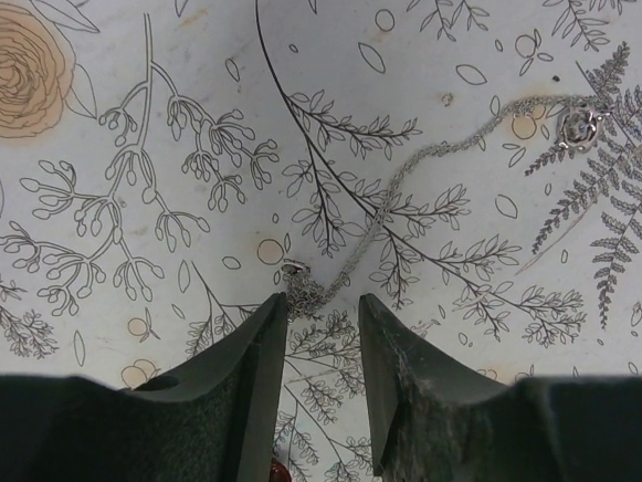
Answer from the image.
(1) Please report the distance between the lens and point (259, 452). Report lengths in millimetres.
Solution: approximately 85 millimetres
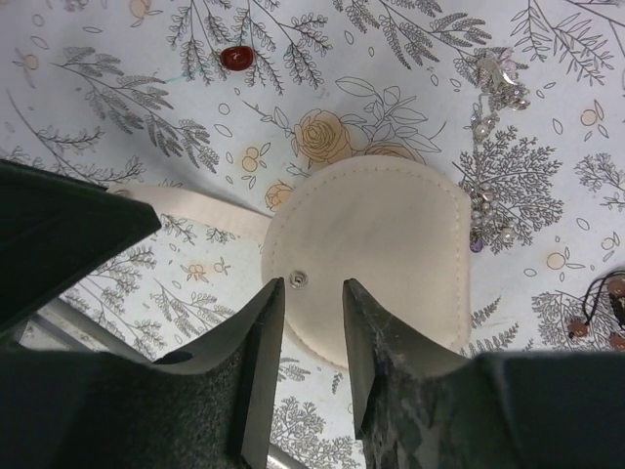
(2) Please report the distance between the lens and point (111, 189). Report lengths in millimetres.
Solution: approximately 226 millimetres
